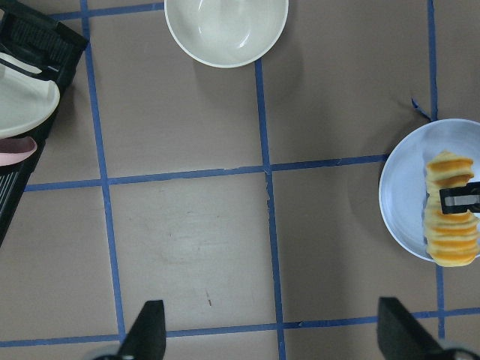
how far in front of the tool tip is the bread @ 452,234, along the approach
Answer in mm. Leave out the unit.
298
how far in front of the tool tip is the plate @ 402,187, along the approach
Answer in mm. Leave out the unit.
344
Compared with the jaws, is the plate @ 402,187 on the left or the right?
right
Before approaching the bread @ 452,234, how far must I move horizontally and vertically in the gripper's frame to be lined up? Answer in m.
right: 0.26, down: 0.05
